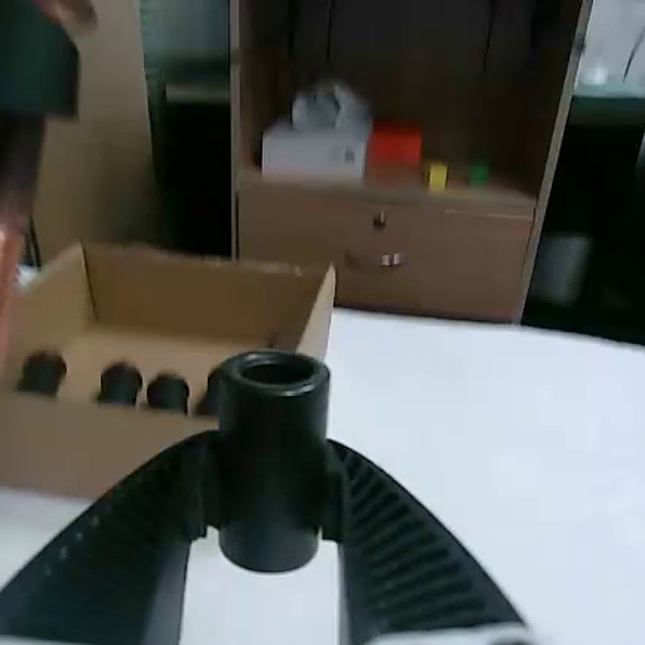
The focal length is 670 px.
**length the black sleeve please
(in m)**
0.043

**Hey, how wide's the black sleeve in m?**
0.020

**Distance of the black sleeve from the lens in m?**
0.119

